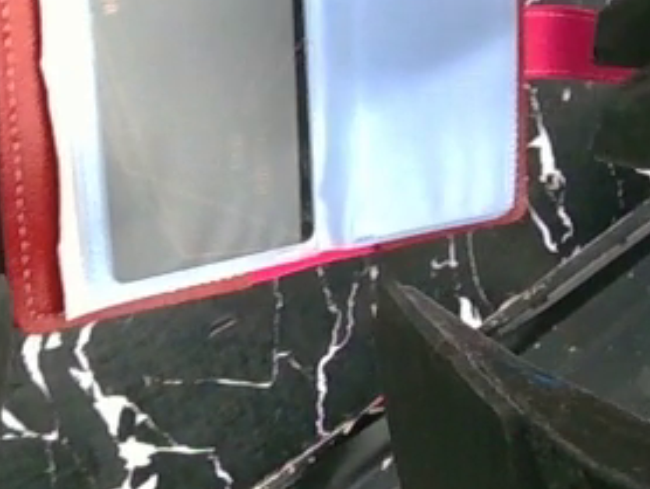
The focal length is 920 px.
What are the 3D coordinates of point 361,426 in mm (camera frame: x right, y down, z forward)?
(10, 52, 267)

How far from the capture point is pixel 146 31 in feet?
0.612

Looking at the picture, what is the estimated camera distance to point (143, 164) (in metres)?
0.191

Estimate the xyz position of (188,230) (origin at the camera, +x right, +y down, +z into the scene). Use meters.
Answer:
(-0.030, -0.003, 0.201)

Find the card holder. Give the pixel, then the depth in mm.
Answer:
(408, 73), 238 mm

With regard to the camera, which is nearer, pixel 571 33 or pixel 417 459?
pixel 417 459

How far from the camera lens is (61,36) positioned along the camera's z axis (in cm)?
17.5

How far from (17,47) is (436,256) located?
0.142m

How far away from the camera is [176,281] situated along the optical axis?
20.2 cm

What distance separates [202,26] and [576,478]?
0.142 meters

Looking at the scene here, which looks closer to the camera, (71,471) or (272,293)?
(71,471)

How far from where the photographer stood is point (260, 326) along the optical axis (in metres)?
0.232

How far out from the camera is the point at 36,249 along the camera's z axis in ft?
0.598

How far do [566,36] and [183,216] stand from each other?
0.472ft

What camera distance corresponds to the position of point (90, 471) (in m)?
0.206

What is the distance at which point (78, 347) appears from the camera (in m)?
0.198

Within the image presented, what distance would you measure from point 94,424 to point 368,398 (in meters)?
0.086

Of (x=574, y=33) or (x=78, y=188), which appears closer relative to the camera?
(x=78, y=188)
